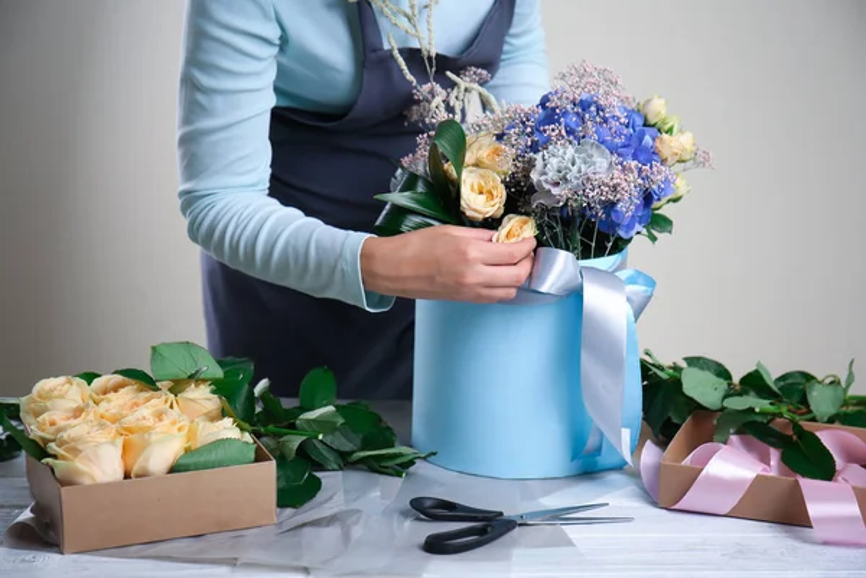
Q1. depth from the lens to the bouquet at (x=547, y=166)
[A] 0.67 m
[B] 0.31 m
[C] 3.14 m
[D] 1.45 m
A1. [D] 1.45 m

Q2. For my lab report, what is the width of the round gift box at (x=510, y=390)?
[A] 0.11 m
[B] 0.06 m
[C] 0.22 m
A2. [C] 0.22 m

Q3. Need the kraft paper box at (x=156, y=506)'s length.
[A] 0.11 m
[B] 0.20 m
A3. [B] 0.20 m

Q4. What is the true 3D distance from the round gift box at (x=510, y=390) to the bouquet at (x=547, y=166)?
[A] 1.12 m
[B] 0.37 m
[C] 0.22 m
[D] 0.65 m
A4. [C] 0.22 m

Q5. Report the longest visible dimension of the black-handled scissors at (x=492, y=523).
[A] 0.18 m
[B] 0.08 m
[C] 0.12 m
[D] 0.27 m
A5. [A] 0.18 m

